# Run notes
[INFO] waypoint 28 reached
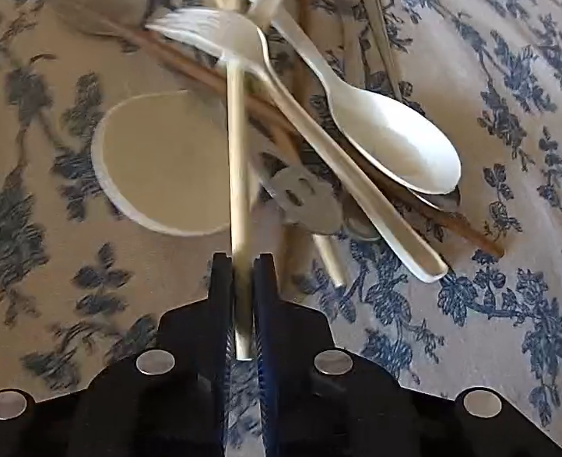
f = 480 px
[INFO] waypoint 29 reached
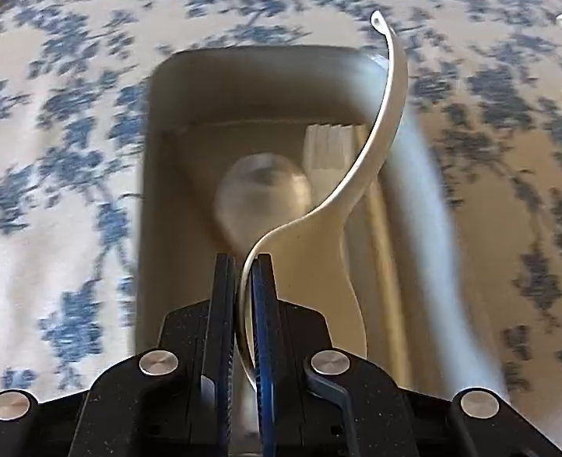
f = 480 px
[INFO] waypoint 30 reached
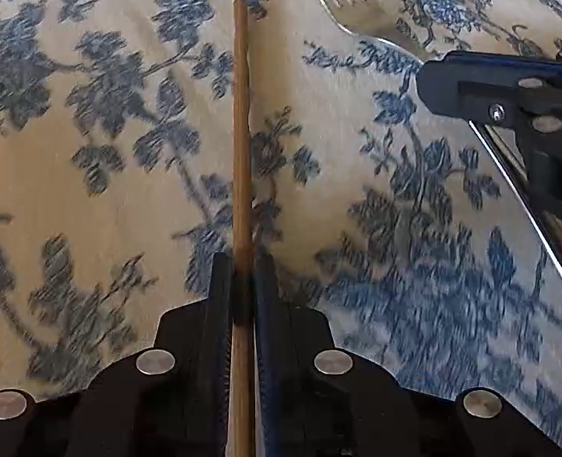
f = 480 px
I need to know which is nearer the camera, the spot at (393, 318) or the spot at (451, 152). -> the spot at (393, 318)
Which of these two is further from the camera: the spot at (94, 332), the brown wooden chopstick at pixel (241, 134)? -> the brown wooden chopstick at pixel (241, 134)
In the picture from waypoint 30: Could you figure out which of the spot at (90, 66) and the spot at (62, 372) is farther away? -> the spot at (90, 66)
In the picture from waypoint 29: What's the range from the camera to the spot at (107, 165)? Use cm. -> about 24.8cm
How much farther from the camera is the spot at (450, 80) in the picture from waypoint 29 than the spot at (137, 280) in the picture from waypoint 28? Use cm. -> 15.8cm
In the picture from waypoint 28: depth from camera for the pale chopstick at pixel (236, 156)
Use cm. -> about 14.8cm
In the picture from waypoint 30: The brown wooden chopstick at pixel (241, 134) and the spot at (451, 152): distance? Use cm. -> about 7.4cm
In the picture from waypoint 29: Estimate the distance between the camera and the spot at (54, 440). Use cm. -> about 6.7cm
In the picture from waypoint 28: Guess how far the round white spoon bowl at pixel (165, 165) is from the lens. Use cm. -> about 14.6cm
